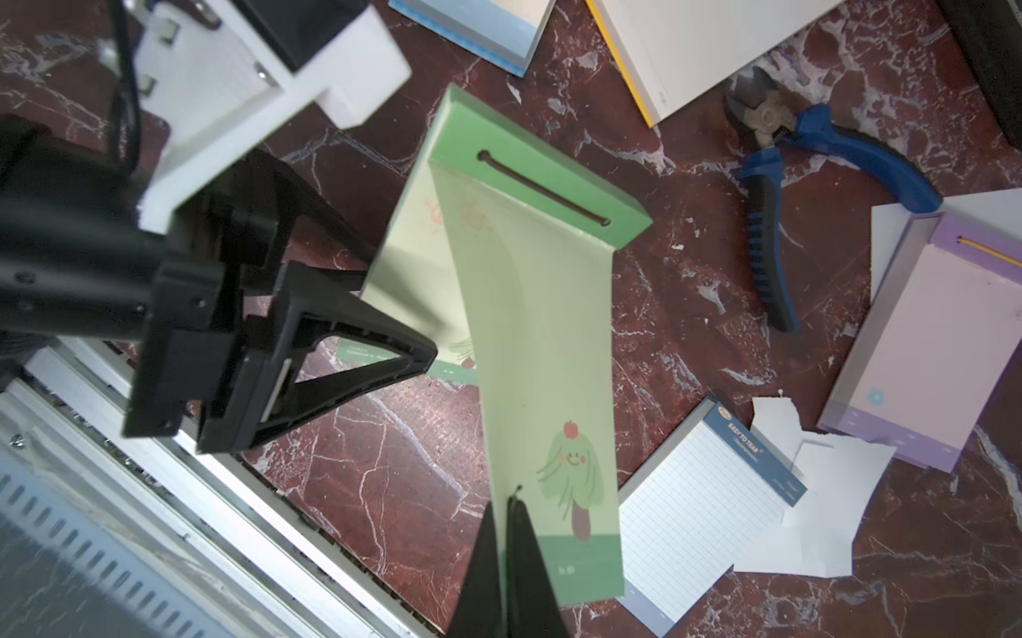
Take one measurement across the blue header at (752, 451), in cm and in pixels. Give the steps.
True span ≈ 9.1 cm
Edge pixels: (710, 410), (800, 498)
Span in pixels = √((800 − 710)² + (498 − 410)²) = 126 px
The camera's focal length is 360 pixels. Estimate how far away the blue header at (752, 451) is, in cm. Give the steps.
Distance = focal length × true span / span in pixels = 360 × 9.1 / 126 = 26.0 cm
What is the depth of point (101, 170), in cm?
10.9
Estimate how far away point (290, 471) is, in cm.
25.4
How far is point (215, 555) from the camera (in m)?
0.258
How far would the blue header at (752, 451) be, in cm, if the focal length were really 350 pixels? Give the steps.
Distance = focal length × true span / span in pixels = 350 × 9.1 / 126 = 25.3 cm
